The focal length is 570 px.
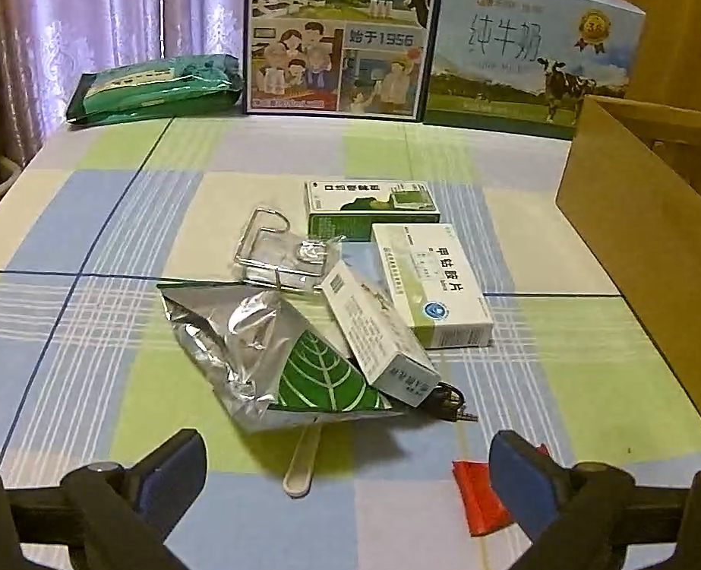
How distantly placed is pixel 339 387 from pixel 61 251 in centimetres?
30.0

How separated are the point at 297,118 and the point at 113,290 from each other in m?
0.35

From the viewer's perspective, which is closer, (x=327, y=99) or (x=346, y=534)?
(x=346, y=534)

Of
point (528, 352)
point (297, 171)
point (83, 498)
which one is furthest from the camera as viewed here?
point (297, 171)

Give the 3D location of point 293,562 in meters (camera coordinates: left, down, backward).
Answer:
(0.030, 0.145, -0.272)

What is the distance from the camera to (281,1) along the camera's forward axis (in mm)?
589

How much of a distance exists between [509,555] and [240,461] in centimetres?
16.5

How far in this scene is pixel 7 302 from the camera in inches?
15.78

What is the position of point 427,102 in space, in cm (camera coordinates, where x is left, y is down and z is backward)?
(-9.7, -22.9, -68.3)

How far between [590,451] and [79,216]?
477mm

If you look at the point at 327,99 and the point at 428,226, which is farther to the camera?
the point at 327,99

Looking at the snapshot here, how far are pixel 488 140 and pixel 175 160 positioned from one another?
378 millimetres

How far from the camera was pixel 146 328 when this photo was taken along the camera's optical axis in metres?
0.40

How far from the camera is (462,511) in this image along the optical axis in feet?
1.00

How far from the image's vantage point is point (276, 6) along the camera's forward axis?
0.59 metres

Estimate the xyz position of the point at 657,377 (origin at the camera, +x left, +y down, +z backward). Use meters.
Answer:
(-0.243, 0.072, -0.399)

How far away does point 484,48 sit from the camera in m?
0.64

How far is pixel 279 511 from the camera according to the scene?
29.5 cm

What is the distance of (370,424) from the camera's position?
1.144 ft

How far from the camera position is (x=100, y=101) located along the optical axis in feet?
2.03

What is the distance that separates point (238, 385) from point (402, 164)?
377 millimetres

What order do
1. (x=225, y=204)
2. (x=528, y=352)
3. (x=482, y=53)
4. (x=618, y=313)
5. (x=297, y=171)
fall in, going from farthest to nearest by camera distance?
(x=482, y=53)
(x=297, y=171)
(x=225, y=204)
(x=618, y=313)
(x=528, y=352)

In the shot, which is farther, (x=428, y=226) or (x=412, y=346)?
(x=428, y=226)
